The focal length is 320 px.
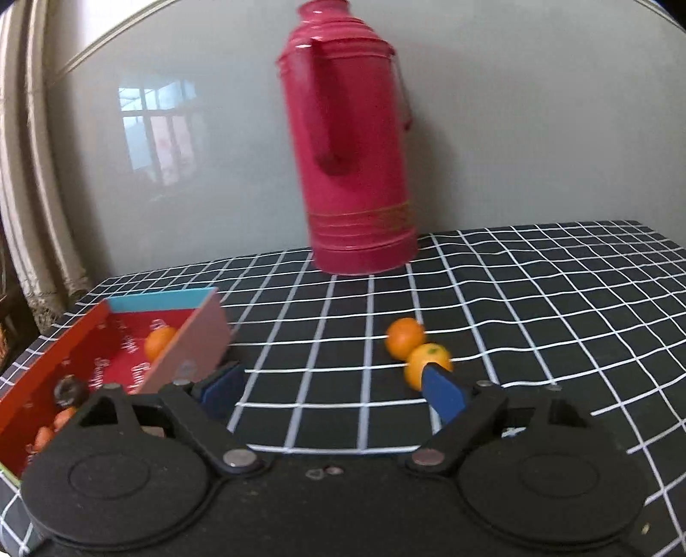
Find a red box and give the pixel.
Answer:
(56, 355)

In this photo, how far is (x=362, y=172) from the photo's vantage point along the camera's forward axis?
0.334 m

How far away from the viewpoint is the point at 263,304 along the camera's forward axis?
35.8 cm

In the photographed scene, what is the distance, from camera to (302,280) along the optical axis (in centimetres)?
39.9

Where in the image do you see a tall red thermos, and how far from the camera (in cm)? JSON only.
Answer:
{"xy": [351, 142], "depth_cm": 31.4}

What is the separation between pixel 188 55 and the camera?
1.302ft

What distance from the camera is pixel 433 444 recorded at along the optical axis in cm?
6.4

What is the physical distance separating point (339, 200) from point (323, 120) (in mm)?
96

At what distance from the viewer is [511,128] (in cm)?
40.5

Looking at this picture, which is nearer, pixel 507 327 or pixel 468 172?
pixel 507 327

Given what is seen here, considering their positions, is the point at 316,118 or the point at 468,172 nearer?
the point at 316,118

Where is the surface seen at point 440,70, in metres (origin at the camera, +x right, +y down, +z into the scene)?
(0.158, -0.336, 0.382)

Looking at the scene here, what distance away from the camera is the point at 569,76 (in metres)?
0.338

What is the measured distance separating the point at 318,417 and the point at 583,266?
1.172 feet

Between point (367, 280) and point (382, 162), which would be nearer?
point (382, 162)

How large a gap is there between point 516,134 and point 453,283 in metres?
0.303

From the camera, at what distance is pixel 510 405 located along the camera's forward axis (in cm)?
7.9

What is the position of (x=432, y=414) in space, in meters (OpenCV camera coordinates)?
(0.061, 0.079, 0.186)

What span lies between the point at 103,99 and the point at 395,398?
730mm
